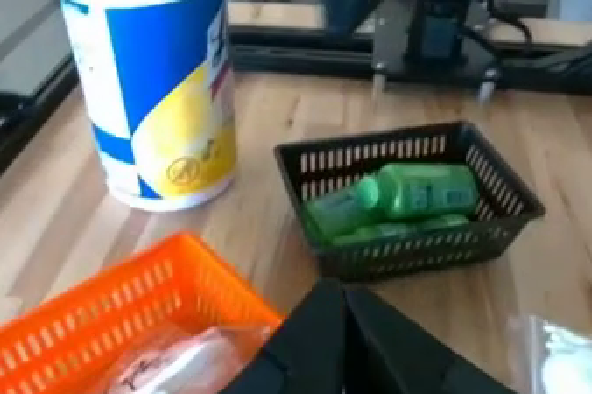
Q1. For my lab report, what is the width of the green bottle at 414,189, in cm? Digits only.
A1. 3.6

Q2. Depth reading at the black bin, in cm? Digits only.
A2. 42.2

